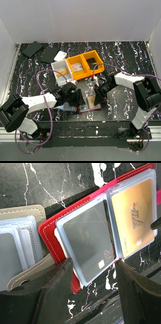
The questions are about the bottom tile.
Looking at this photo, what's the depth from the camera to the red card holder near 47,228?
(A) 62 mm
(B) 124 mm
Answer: B
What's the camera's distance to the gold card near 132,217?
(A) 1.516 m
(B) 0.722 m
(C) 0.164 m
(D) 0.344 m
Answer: C
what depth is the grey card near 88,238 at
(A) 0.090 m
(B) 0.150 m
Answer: B
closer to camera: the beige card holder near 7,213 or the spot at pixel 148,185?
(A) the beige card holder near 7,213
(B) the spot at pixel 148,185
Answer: A
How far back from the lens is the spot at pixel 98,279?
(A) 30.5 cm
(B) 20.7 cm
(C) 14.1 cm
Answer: B
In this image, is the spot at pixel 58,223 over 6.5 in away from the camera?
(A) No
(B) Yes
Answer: A
